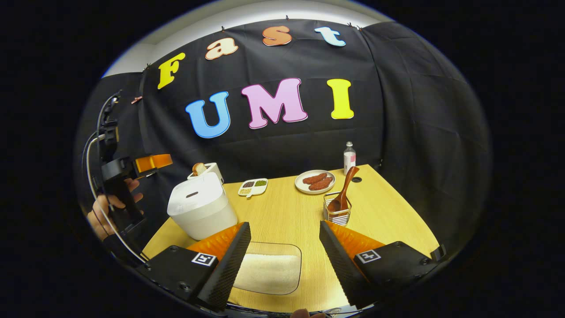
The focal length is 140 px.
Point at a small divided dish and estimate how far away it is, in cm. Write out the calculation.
Location: (253, 186)
Opposite edges: (238, 191), (267, 185)
Span in the image = √((267 - 238)² + (191 - 185)²) = 30 px
Real span ≈ 16.4 cm
Distance = focal length · real span / span in the image = 140 · 16.4 / 30 = 76.5 cm
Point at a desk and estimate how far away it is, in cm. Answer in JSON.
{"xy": [287, 212], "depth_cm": 52.5}
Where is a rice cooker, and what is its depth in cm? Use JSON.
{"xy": [201, 210], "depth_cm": 35.0}
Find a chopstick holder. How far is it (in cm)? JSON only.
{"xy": [337, 210], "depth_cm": 40.4}
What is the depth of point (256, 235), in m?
0.42
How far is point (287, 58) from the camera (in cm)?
63.6
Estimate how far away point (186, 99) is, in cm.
68.3
